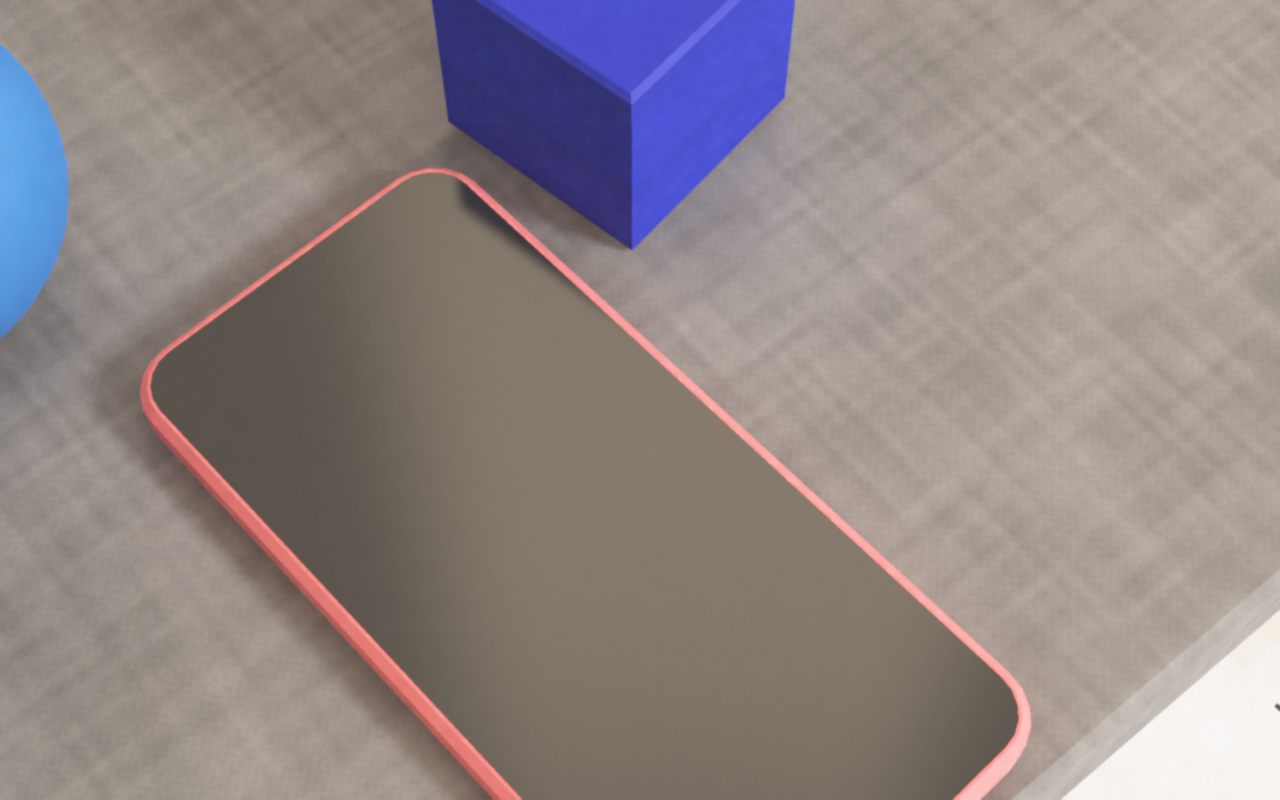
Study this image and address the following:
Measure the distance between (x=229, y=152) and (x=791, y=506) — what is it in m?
0.124

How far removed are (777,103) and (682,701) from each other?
120mm

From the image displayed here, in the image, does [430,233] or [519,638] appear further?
[430,233]

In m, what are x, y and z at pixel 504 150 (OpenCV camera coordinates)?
(-0.024, -0.045, 0.351)

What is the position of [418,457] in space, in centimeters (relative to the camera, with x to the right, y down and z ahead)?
(-3.6, 0.9, 31.7)

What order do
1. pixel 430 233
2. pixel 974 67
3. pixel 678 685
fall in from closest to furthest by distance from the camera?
pixel 678 685 → pixel 430 233 → pixel 974 67

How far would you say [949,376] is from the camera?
334mm

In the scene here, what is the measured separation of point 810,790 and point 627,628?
0.123 feet

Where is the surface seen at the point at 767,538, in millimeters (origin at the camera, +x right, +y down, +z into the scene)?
(20, 22, 311)

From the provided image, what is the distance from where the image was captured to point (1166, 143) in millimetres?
358

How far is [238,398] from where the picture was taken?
1.058 feet

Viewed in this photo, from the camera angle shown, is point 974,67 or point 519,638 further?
point 974,67

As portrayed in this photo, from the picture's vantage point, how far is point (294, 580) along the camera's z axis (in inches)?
12.27

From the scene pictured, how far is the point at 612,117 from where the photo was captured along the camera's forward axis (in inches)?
12.43

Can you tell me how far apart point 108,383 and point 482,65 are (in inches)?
3.28

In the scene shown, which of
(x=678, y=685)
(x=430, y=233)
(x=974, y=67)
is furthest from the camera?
(x=974, y=67)

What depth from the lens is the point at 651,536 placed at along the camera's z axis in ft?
1.019

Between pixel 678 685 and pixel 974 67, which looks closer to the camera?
pixel 678 685

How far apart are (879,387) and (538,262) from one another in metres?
0.062

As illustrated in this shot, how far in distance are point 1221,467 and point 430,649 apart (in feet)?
0.439

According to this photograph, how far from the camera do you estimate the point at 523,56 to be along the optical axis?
1.055ft

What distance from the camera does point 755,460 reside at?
1.041ft

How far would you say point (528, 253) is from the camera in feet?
1.104
